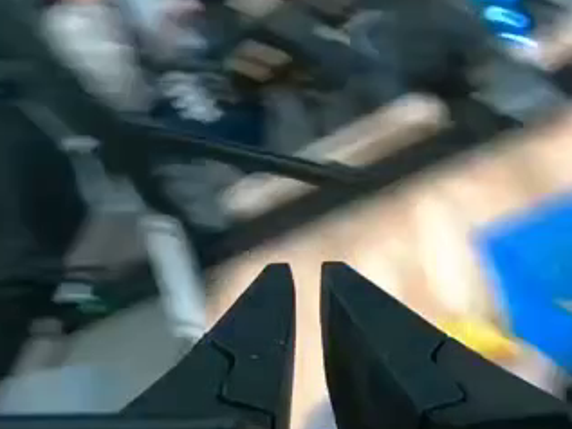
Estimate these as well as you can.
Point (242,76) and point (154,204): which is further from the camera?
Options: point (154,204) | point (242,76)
point (154,204)

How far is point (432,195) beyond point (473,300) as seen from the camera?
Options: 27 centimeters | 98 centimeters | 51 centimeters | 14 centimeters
14 centimeters

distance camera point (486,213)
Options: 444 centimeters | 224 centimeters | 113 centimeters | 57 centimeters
57 centimeters

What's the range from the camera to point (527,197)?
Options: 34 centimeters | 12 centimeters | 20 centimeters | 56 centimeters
56 centimeters

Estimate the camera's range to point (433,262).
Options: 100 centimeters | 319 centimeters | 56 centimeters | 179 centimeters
56 centimeters

